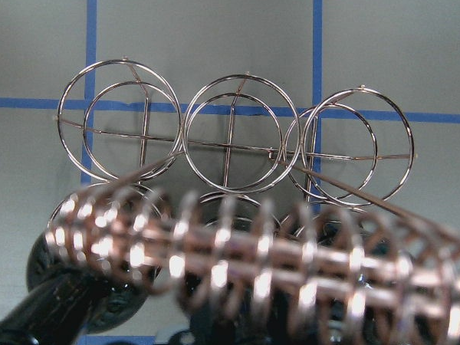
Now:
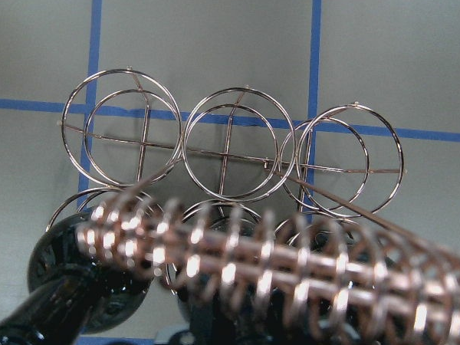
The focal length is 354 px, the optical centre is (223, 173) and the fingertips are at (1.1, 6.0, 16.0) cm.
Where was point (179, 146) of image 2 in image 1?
[179, 138]
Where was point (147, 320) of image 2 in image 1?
[156, 317]
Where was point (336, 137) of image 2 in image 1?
[342, 124]
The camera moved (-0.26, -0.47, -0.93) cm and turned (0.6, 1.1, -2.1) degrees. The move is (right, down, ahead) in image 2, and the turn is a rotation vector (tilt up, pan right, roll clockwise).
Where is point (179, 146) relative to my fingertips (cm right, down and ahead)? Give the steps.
Same point in image 1: (179, 138)
Lens distortion: small
Corrected for the turn = (179, 138) rotated by (-0.6, -1.1, 2.1) degrees = (173, 140)
Parallax in x = 173 - 179 = -6 px, too small to triangulate
Estimated depth ~ 35.2 cm
Right of the camera = (x - centre x) * depth / focal length = (179 - 223) * 35.2 / 354 = -4.4 cm
Down from the camera = (y - centre y) * depth / focal length = (146 - 173) * 35.2 / 354 = -2.7 cm
From the fingertips = (right, down, depth) - fingertips = (-4.4, -2.7, 35.2) - (1.1, 6.0, 16.0) = (-5.5, -8.7, 19.2) cm
Between the fingers? no
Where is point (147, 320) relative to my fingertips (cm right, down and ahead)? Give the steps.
Same point in image 1: (156, 317)
Lens distortion: small
Corrected for the turn = (156, 317) rotated by (-0.6, -1.1, 2.1) degrees = (143, 319)
Parallax in x = 143 - 147 = -4 px, too small to triangulate
Estimated depth ~ 36.8 cm
Right of the camera = (x - centre x) * depth / focal length = (147 - 223) * 36.8 / 354 = -7.9 cm
Down from the camera = (y - centre y) * depth / focal length = (320 - 173) * 36.8 / 354 = 15.3 cm
From the fingertips = (right, down, depth) - fingertips = (-7.9, 15.3, 36.8) - (1.1, 6.0, 16.0) = (-9.0, 9.3, 20.8) cm
Between the fingers? no
